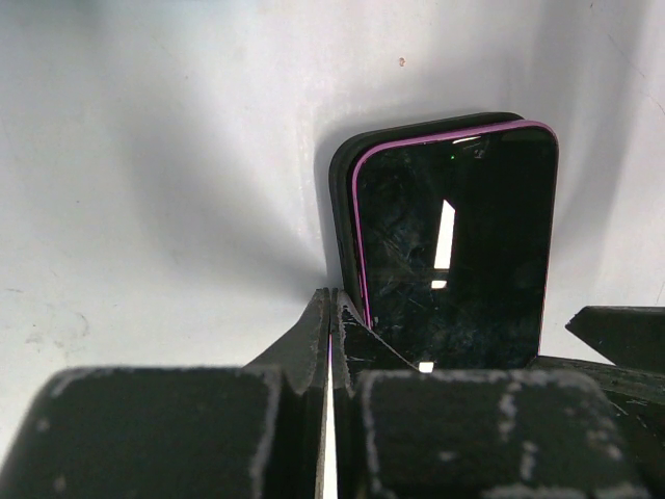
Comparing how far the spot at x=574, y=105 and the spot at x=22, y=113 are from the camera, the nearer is the spot at x=22, y=113.
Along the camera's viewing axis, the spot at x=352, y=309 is 0.12 m out.
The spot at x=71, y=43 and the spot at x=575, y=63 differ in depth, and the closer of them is the spot at x=71, y=43.
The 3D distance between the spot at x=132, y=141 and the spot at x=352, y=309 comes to 0.08 m.
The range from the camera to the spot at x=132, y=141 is 0.12 m.
